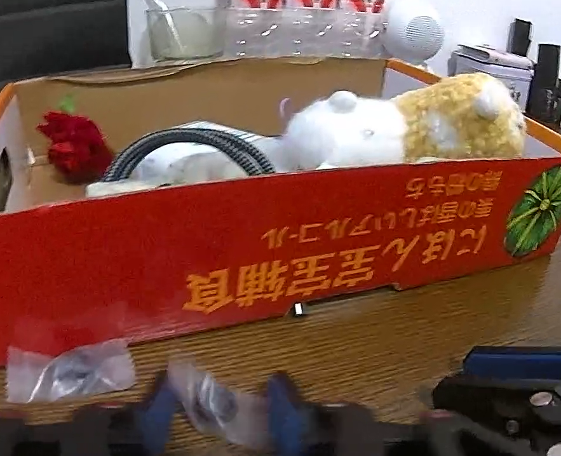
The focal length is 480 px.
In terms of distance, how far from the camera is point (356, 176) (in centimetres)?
17.8

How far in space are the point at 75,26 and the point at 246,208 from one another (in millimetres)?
308

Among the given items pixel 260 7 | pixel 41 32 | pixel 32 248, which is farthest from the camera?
pixel 260 7

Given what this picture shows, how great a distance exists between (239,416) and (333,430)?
2.53 inches

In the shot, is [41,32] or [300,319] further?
[41,32]

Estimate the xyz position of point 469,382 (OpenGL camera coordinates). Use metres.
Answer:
(0.068, -0.052, -0.151)

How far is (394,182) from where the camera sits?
187 mm

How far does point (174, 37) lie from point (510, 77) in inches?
17.65

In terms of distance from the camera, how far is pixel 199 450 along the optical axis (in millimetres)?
145

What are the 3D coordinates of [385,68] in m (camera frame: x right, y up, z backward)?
(0.098, 0.146, -0.412)

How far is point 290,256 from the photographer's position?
0.187 meters

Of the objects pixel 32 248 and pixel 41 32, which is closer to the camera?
pixel 32 248

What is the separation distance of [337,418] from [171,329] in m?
0.104

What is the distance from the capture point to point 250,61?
1.206 ft

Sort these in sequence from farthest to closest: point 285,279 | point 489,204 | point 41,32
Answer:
point 41,32, point 489,204, point 285,279

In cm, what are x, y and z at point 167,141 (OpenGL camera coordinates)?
(-5.2, 4.1, -21.4)

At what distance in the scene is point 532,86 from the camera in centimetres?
60.5

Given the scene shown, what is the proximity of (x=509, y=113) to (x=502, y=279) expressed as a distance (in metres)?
0.091

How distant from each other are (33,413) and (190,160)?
13.0 cm

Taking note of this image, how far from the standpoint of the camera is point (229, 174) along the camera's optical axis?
0.220 m

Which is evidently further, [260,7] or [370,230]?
[260,7]

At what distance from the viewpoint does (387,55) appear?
559 mm

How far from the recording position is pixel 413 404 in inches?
6.63
